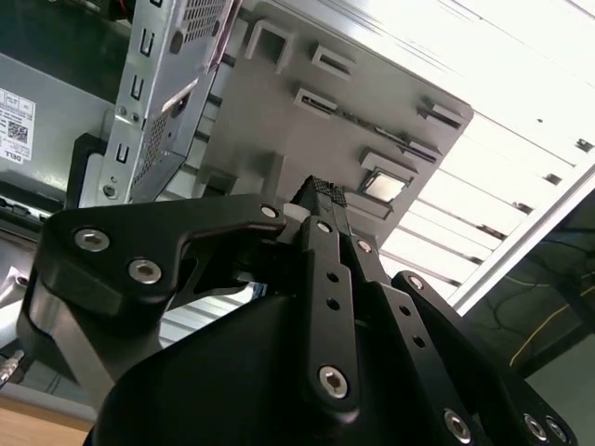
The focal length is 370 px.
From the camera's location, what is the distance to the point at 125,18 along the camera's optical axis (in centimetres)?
17.5

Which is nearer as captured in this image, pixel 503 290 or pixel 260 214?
pixel 260 214

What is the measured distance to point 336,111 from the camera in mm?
337

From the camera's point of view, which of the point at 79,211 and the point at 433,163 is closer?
the point at 79,211

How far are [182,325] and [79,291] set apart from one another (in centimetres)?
47.7

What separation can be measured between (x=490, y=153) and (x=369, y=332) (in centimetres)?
33.5

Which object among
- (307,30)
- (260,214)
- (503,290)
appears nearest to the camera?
(260,214)

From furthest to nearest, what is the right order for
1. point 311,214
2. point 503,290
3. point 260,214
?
point 503,290 > point 311,214 > point 260,214

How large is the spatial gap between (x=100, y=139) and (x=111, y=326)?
6.55 inches

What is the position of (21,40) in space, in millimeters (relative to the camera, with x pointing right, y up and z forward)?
(-221, 145, 294)

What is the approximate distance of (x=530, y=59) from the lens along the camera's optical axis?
318mm

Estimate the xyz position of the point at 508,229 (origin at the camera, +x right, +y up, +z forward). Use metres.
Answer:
(0.238, -0.011, 0.410)

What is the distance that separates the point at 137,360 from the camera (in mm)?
69

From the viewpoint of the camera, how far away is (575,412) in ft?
5.191

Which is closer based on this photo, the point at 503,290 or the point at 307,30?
the point at 307,30

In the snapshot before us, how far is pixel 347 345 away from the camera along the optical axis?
0.076 meters

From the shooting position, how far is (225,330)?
76 mm

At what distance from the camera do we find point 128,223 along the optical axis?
0.083 meters

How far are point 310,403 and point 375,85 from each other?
31.4cm

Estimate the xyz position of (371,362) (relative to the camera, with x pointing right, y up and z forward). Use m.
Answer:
(0.018, -0.033, 0.086)

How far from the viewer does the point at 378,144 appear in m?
0.355

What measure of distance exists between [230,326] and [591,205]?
1.526m

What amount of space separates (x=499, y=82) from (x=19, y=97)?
1.190 feet
